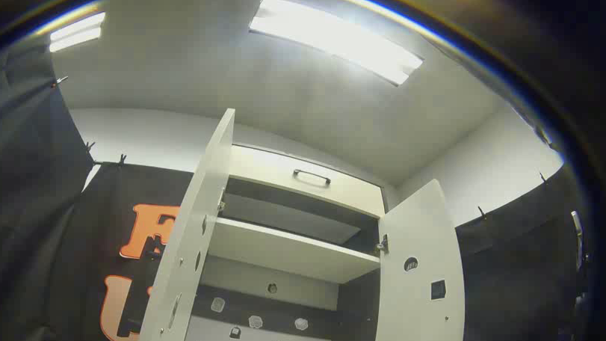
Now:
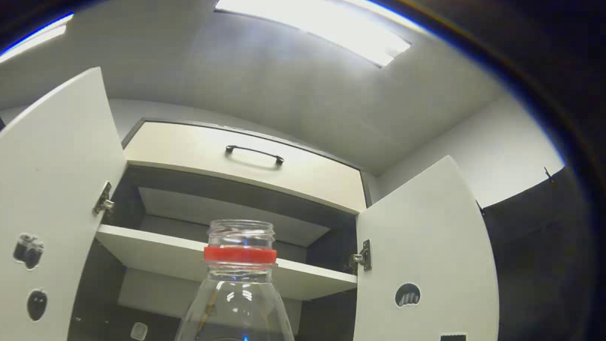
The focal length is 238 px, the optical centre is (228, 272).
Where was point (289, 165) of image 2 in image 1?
[334, 184]
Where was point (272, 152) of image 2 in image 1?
[323, 175]
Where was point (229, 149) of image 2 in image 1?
[296, 172]
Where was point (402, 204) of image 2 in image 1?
[405, 210]
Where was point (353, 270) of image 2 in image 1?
[377, 254]
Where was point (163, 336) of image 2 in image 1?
[235, 308]
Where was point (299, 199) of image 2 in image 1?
[341, 207]
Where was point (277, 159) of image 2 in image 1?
[326, 180]
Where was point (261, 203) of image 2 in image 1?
[315, 209]
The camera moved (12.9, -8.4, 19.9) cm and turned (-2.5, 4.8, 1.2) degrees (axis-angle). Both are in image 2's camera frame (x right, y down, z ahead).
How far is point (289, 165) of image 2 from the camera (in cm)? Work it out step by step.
In image 1: (334, 184)
Lens distortion: too large to triangulate
Estimated depth ≈ 39.6 cm
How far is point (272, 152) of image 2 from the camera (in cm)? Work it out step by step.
In image 1: (323, 175)
Lens distortion: too large to triangulate
Estimated depth ≈ 39.6 cm
